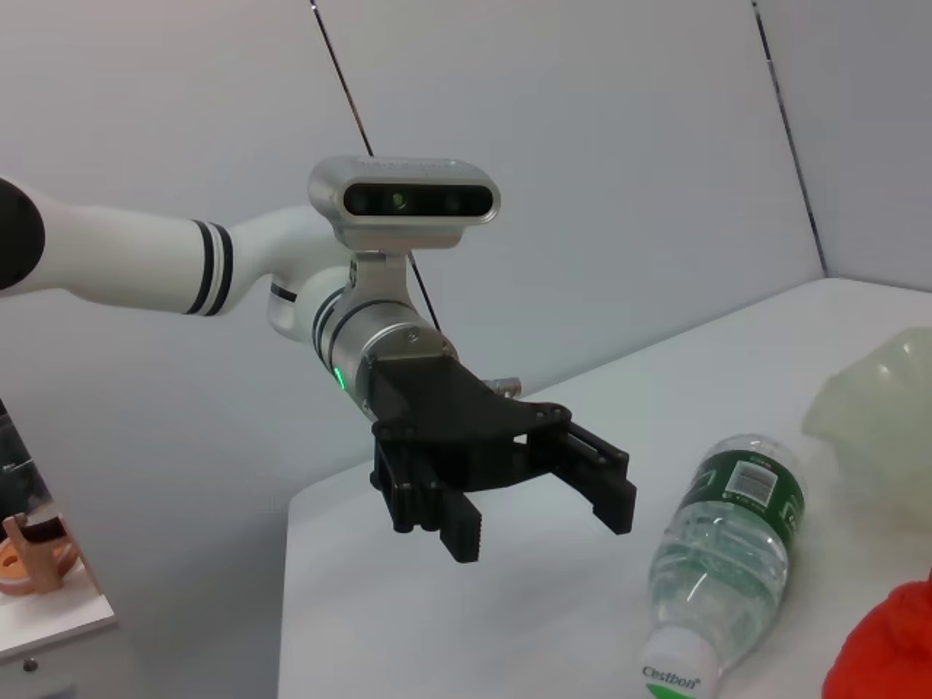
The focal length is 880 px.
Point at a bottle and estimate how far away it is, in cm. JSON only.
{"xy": [721, 554], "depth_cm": 41.4}
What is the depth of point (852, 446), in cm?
49.3
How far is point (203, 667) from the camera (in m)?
0.903
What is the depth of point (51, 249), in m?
0.437
